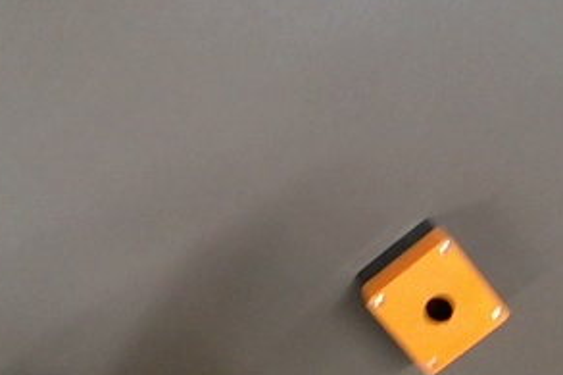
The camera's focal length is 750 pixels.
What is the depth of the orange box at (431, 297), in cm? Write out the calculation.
True size: about 7.5 cm
Edges: (389, 332), (473, 264)
Apparent size = sqrt((473 - 389)^2 + (332 - 264)^2) = 108 px
Depth = focal length * true size / apparent size = 750 * 7.5 / 108 = 52.1 cm
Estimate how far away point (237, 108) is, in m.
0.528
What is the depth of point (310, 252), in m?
0.567
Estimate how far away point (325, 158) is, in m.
0.544
